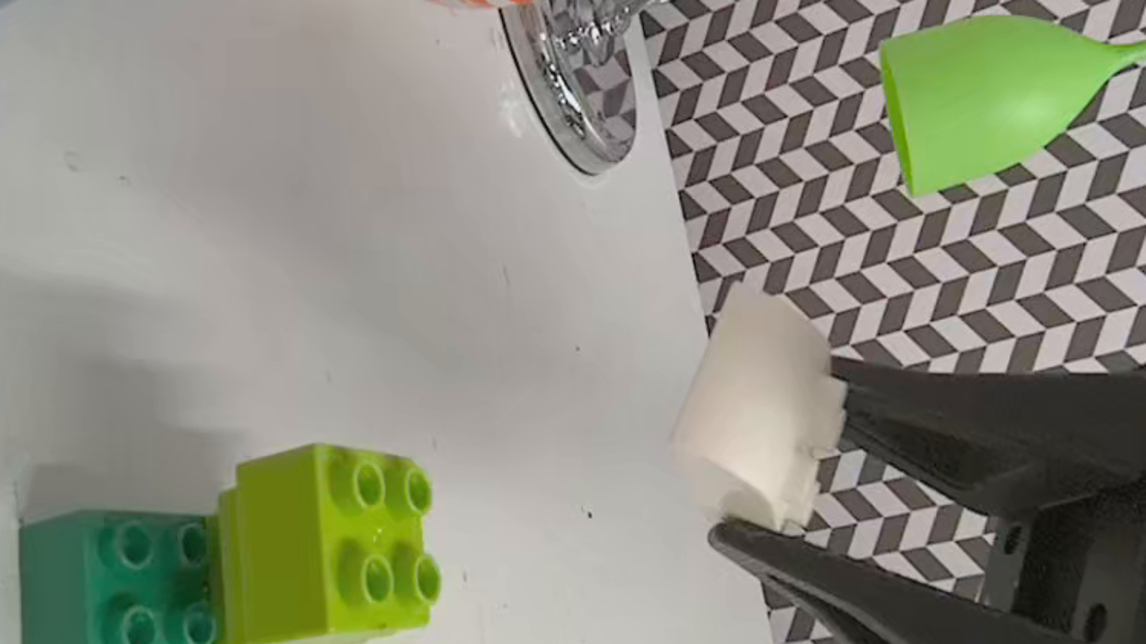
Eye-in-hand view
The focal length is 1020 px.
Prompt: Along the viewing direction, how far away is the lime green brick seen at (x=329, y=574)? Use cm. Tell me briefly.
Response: The lime green brick seen at (x=329, y=574) appears at a camera distance of 20.6 cm.

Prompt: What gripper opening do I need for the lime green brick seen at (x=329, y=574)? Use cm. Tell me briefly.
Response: The breadth of the lime green brick seen at (x=329, y=574) is about 4.4 cm.

